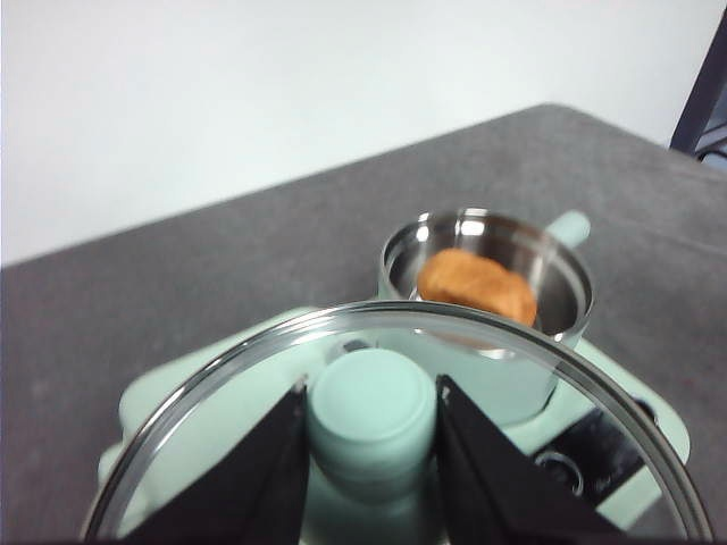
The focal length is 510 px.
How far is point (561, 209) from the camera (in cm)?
72.8
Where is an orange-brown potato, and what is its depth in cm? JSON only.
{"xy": [458, 277], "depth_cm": 37.9}
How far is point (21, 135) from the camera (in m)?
0.523
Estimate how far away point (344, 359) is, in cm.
12.6
